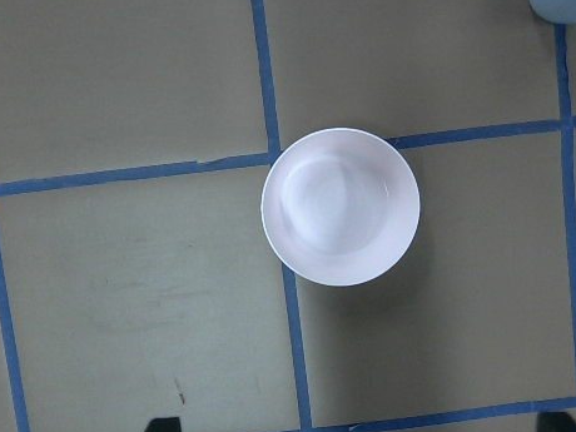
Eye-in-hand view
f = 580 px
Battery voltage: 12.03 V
What's the range from the camera to the spot at column 269, row 50? Looks like 47.0 centimetres.
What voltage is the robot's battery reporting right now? 12.03 V
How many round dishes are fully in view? Just one.
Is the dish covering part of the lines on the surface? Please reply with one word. Yes
Length of the straight line joining the spot at column 118, row 216 and the spot at column 542, row 390? Straight line: 39.0 centimetres.
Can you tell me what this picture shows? A pale, round bowl or dish sits on a grey-brown surface marked with a grid of blue lines, with part of a bluish object at the top right corner.
